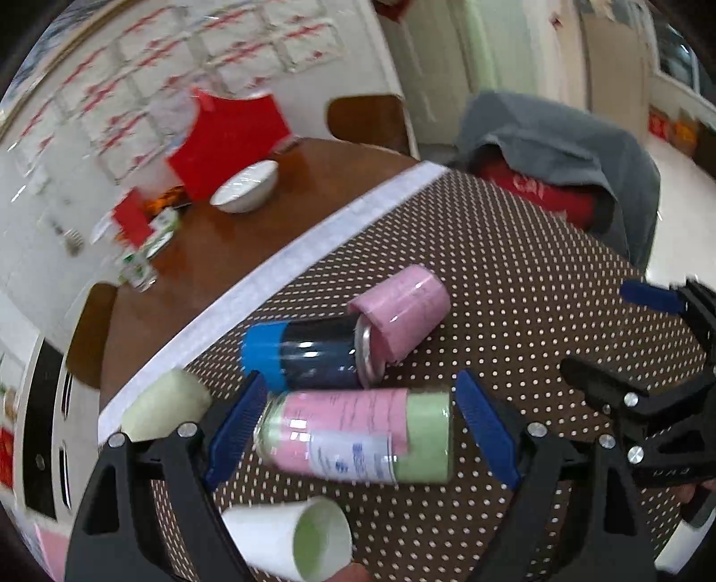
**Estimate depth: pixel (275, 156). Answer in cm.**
Approximately 76.7 cm.

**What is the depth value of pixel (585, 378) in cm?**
Approximately 10.0 cm.

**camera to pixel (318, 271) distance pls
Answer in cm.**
Approximately 35.0 cm.

